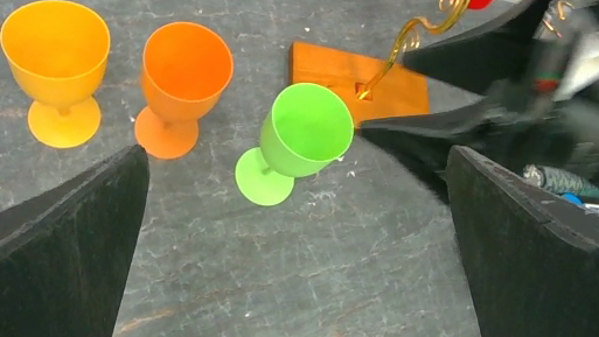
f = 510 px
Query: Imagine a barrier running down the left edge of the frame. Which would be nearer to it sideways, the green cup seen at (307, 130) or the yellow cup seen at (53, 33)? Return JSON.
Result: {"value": "the yellow cup"}
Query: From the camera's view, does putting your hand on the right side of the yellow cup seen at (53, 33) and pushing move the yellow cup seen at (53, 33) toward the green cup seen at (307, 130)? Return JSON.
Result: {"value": "no"}
